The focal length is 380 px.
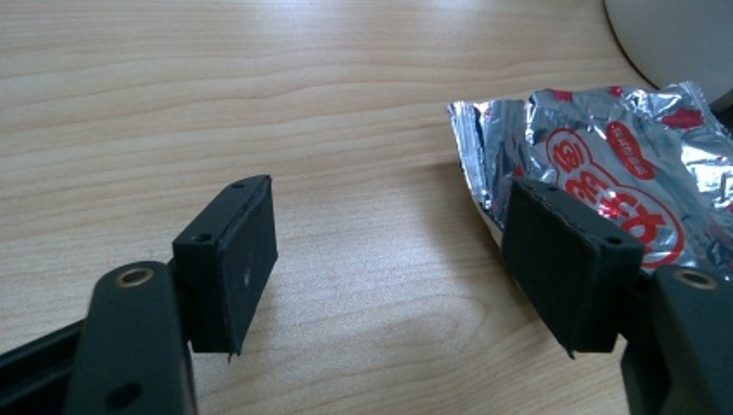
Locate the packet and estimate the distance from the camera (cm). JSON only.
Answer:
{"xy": [623, 163], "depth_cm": 17.4}

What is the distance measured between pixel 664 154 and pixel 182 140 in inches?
8.57

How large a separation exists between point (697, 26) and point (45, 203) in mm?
322

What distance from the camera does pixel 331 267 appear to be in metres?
0.13

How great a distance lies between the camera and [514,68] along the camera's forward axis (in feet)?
0.72

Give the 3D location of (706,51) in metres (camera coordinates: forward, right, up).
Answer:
(0.213, 0.193, 0.089)

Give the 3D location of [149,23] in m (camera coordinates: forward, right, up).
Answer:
(0.175, -0.102, 0.087)

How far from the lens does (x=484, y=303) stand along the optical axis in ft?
0.45

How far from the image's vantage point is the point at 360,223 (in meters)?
0.14

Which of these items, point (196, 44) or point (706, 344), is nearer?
point (706, 344)

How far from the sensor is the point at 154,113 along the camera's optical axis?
149 millimetres

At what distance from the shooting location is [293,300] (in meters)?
0.12

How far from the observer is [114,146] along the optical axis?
0.14 metres

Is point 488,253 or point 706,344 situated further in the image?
point 488,253

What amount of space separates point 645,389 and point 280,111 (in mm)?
150

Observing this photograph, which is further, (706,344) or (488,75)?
(488,75)

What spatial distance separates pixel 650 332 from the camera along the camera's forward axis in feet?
0.22
